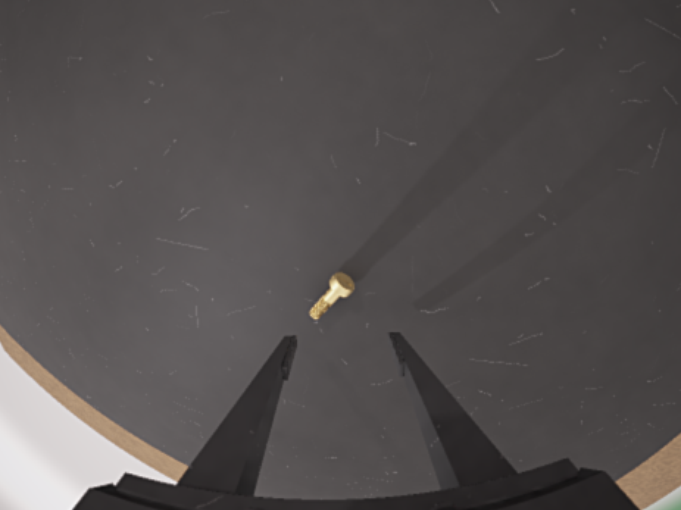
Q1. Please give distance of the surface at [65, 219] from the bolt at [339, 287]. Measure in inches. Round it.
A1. Estimated: 8 inches.

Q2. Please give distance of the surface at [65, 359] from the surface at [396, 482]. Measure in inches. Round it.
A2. Estimated: 17 inches.

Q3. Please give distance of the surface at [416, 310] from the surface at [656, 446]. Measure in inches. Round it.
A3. Estimated: 13 inches.

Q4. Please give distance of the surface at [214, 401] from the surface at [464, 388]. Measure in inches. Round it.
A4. Estimated: 8 inches.

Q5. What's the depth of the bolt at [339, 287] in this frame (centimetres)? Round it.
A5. It's roughly 15 centimetres from the lens.

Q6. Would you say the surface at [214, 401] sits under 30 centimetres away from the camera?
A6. Yes

